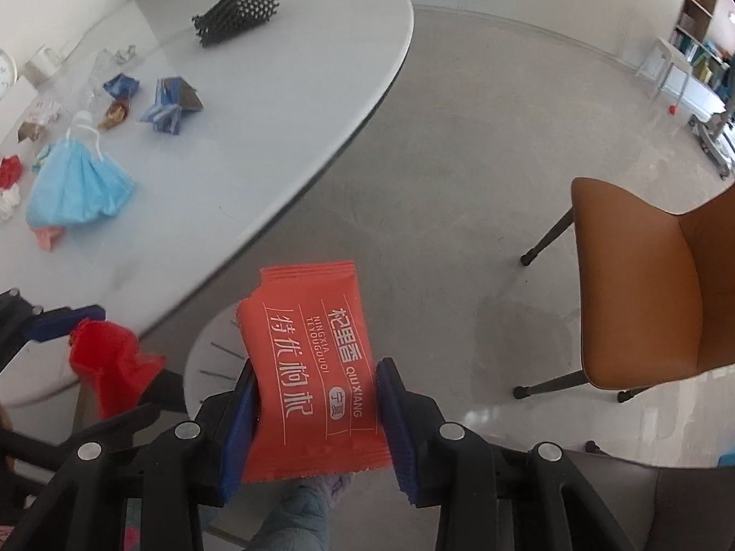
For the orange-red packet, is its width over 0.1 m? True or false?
false
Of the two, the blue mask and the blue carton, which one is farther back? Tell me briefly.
I think the blue carton.
